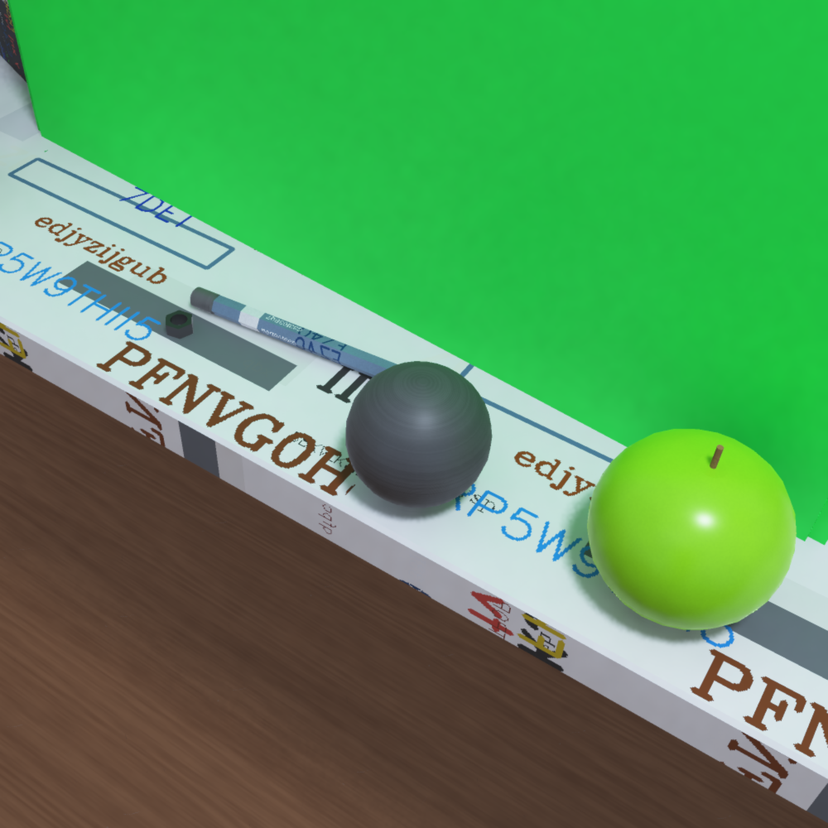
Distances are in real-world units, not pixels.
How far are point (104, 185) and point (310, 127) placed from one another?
178mm

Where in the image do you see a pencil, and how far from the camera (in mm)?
(288,332), 503 mm

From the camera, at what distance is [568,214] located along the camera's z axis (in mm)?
417

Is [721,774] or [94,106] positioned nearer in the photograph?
[94,106]

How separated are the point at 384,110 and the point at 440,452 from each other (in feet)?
0.515

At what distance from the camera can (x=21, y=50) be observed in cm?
60.1

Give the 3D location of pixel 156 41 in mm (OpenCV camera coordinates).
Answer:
(-130, -188, 515)

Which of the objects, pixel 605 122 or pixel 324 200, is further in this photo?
pixel 324 200

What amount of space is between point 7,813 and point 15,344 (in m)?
0.664

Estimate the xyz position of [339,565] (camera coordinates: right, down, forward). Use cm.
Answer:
(-9.0, 18.0, 121.8)

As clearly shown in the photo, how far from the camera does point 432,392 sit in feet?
1.324

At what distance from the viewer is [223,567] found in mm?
1207

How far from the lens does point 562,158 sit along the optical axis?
1.322ft

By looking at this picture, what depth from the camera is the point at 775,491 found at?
0.370 m

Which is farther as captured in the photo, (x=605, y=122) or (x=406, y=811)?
(x=406, y=811)

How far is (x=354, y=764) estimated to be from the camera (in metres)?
1.044

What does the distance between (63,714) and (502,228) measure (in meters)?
0.842

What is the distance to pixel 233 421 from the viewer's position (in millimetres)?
471
